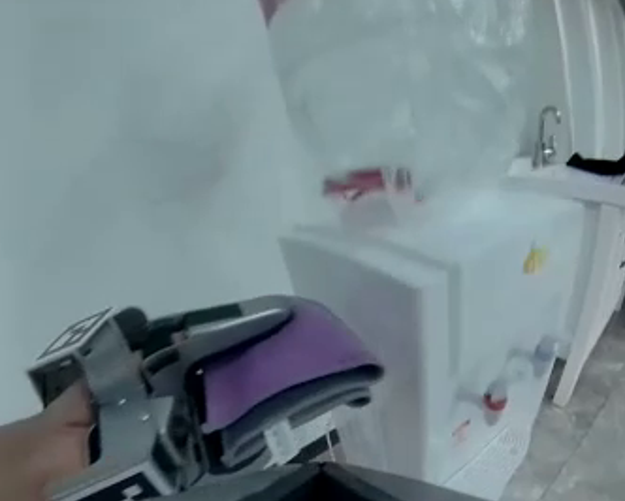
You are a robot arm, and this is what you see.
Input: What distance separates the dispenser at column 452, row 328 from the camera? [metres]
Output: 0.182 metres.
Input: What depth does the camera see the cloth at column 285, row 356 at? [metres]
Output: 0.163 metres.
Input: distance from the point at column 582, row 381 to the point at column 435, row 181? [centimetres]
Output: 125.0 centimetres.
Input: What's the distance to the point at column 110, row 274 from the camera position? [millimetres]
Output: 518 millimetres.
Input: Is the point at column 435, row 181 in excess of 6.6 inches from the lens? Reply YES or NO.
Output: YES.
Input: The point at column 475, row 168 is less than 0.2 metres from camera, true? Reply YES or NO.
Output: NO.
